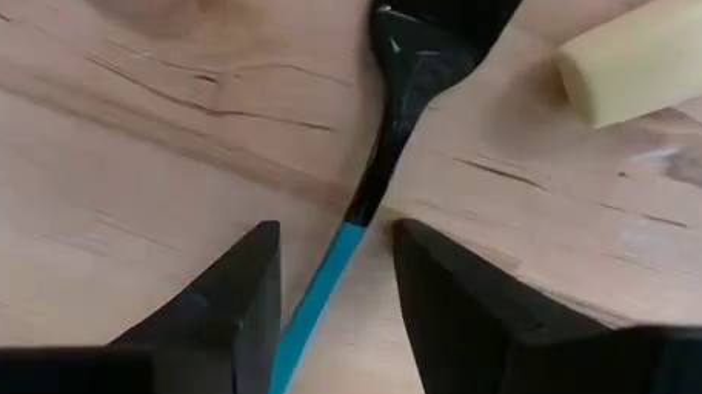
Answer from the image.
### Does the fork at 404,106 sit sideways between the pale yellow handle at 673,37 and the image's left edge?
Yes.

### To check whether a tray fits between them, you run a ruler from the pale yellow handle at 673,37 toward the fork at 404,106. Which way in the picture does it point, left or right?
Left.

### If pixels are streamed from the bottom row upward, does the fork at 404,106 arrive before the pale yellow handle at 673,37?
Yes.

